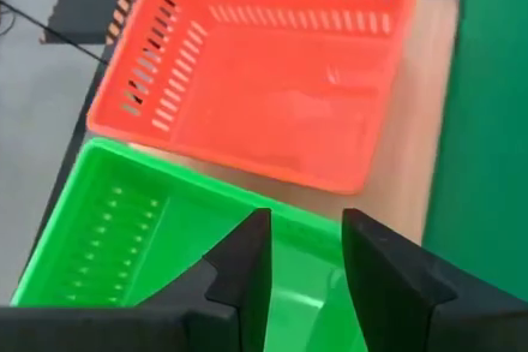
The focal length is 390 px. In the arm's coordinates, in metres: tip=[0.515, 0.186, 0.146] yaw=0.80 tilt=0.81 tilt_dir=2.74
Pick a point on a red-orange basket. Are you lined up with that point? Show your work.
Red-orange basket: at (268, 63)
Where the gripper would land, going straight down: (372, 279)
Error right in the picture ≈ -0.043 m
Error up in the picture ≈ 0.124 m
Picture right, in the arm's axes = (cos(yaw), sin(yaw)) = (cos(0.80), sin(0.80)) = (0.697, 0.717)
Picture up, in the arm's axes = (-sin(yaw), cos(yaw)) = (-0.717, 0.697)
Move = error right * picture right + error up * picture up = -0.043 * (0.697, 0.717) + 0.124 * (-0.717, 0.697) = (-0.119, 0.056) m
Goal = tip + move = (0.515, 0.186) + (-0.119, 0.056) = (0.396, 0.242) m
Distance to move = sqrt((-0.119)^2 + 0.056^2) = 0.132 m
Lined up (within 0.02 m)? 0.132 >= 0.02, so no
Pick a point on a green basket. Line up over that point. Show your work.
Green basket: at (112, 242)
Where the gripper would land, going straight down: (372, 279)
Error right in the picture ≈ -0.122 m
Error up in the picture ≈ 0.015 m
Picture right, in the arm's axes = (cos(yaw), sin(yaw)) = (cos(0.80), sin(0.80)) = (0.697, 0.717)
Picture up, in the arm's axes = (-sin(yaw), cos(yaw)) = (-0.717, 0.697)
Move = error right * picture right + error up * picture up = -0.122 * (0.697, 0.717) + 0.015 * (-0.717, 0.697) = (-0.096, -0.077) m
Goal = tip + move = (0.515, 0.186) + (-0.096, -0.077) = (0.419, 0.109) m
Distance to move = sqrt((-0.096)^2 + (-0.077)^2) = 0.123 m
Lined up already (within 0.02 m)? 0.123 >= 0.02, so no
